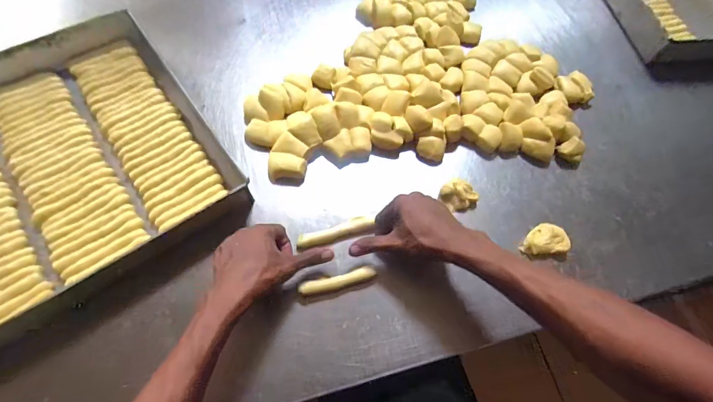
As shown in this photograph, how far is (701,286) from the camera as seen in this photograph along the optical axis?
421 millimetres

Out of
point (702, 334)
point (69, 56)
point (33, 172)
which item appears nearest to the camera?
point (702, 334)

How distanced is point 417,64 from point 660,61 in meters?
0.47

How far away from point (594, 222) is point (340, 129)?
41.0 centimetres

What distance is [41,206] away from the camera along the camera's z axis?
18.39 inches

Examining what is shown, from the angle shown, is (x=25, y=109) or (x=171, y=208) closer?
(x=171, y=208)

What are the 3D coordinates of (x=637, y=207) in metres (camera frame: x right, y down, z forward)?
(0.419, 0.010, 0.506)

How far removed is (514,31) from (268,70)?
20.86 inches

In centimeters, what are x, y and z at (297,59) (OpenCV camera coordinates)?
(-11.3, -26.7, 64.5)

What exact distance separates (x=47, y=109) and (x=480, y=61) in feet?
2.38

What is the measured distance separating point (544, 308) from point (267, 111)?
0.47m

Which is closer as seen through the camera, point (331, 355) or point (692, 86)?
point (331, 355)

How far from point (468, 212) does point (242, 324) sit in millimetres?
348

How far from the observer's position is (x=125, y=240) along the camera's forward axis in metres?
0.45

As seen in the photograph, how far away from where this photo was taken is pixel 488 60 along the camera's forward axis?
0.61 m

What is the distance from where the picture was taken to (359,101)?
57.7cm

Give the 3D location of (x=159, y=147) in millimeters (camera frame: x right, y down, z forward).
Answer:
(-302, -82, 520)

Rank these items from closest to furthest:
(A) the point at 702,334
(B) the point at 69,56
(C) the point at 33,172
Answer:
(A) the point at 702,334, (C) the point at 33,172, (B) the point at 69,56

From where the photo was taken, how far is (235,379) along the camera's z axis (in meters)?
0.40

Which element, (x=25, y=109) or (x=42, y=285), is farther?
(x=25, y=109)

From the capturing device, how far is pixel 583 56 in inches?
26.63

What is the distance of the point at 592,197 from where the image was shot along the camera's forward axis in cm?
52.6

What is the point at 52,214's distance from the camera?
1.520 feet
